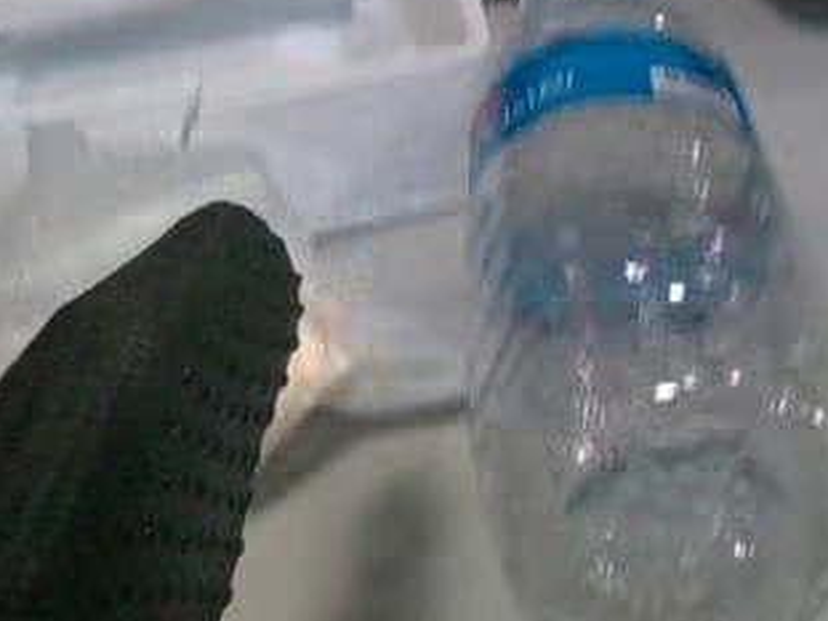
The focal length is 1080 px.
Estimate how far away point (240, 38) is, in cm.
28.8
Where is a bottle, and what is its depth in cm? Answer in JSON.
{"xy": [637, 310], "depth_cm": 13.4}
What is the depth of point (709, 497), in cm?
13.0
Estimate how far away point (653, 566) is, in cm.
13.7
